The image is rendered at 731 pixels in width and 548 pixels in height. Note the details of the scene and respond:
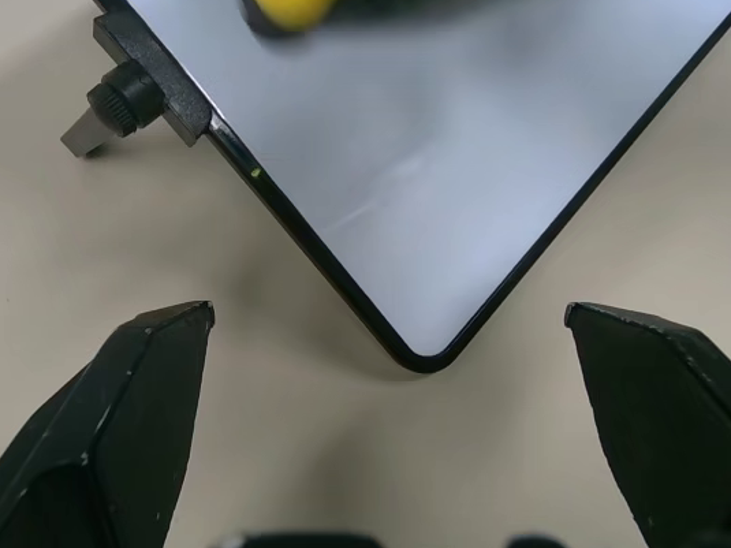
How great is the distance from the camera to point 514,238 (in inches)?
5.55

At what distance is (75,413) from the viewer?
6.1 cm

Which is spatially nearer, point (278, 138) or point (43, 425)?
point (43, 425)

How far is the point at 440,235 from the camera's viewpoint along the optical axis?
13.2cm

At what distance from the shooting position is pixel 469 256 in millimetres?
135

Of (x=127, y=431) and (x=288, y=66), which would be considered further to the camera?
(x=288, y=66)

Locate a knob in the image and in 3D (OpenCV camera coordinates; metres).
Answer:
[118,101], at (-0.049, -0.034, 0.104)

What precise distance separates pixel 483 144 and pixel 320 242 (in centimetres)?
5.2

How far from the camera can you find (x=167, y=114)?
0.112 metres

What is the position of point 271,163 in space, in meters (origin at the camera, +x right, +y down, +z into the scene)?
(-0.021, -0.024, 0.117)

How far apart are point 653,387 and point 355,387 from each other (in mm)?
67

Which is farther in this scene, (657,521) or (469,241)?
(469,241)

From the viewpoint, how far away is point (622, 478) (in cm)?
8.6

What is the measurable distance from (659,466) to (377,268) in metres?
0.068

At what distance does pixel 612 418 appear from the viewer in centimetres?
8.9

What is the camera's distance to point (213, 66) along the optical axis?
114 millimetres

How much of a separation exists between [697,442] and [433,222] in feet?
0.248

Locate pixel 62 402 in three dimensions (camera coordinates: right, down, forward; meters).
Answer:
(-0.036, 0.015, 0.063)
